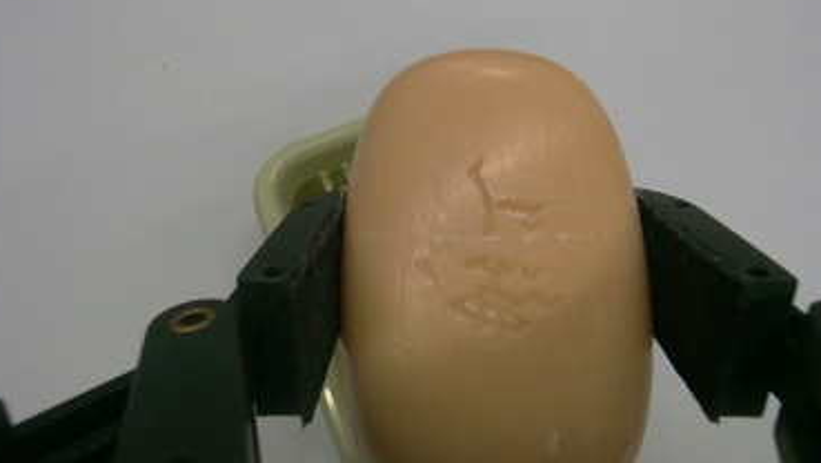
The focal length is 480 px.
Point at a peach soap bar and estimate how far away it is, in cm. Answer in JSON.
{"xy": [499, 317], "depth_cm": 7.4}
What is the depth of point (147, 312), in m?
0.172
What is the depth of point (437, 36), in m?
0.236
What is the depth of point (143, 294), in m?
0.175
